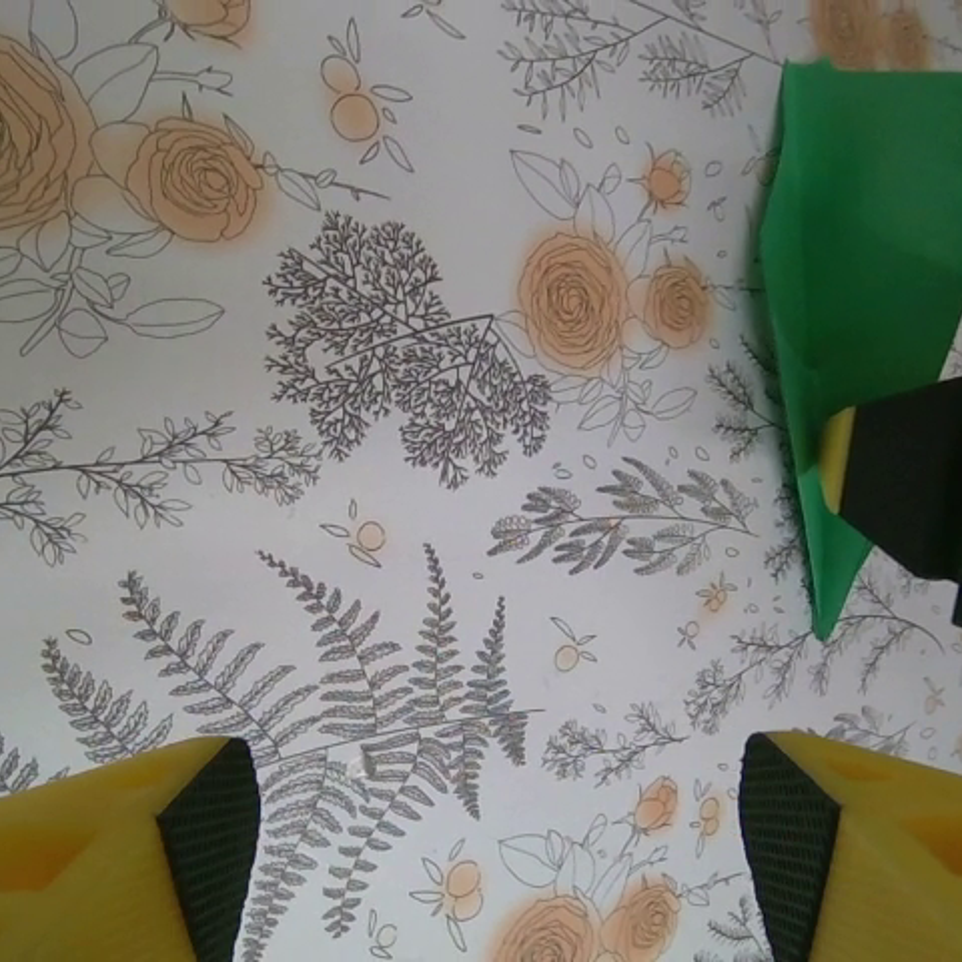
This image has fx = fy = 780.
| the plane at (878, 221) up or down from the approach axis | Up. |
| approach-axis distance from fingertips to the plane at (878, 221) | 210 mm. |
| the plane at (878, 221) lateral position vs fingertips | Right by 133 mm. |
